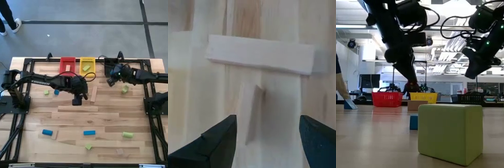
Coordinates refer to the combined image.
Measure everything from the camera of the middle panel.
Say the depth of the pale natural wood bar located at (260, 54).
Answer:
From the look of it, the pale natural wood bar located at (260, 54) is 18.5cm from the camera.
need to line up on the pale natural wood bar located at (260, 54), how much each way
Answer:
Getting the TCP in line with the pale natural wood bar located at (260, 54) takes 0.6cm left and 3.4cm up.
